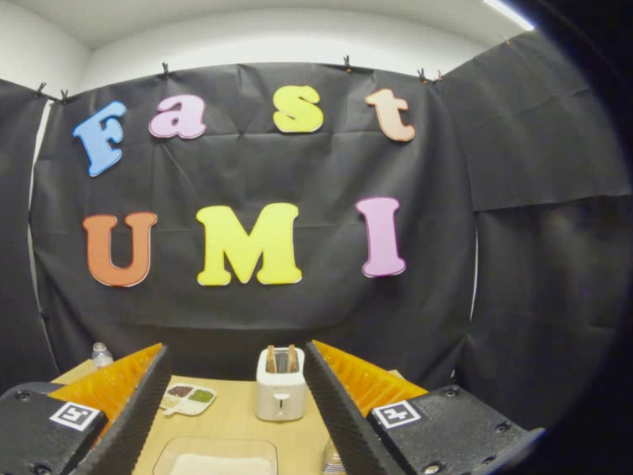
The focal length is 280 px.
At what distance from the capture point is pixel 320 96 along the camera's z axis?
103.7cm

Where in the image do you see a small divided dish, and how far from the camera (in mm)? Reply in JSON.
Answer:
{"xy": [187, 397], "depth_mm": 581}

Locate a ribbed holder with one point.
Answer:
(332, 461)

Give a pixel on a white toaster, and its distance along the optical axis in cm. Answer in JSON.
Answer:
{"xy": [280, 394], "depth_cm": 52.1}

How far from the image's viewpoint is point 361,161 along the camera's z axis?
1.01m

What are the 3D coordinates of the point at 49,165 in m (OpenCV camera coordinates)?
(-1.116, -0.387, 0.699)

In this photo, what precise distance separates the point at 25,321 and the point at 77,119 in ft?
3.51

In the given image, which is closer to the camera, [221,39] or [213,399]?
[213,399]

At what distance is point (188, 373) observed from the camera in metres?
0.80

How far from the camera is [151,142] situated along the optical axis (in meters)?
0.86

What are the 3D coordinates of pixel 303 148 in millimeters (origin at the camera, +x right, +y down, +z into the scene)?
(-35, -380, 984)

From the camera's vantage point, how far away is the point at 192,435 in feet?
1.39

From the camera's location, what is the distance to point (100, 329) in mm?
734

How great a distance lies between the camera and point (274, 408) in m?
0.52

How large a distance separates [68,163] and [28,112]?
388mm

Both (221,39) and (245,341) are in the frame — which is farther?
(221,39)

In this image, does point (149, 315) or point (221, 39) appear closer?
point (149, 315)

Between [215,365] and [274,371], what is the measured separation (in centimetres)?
37.5

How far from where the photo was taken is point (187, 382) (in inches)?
26.57

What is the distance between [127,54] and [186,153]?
3.759ft
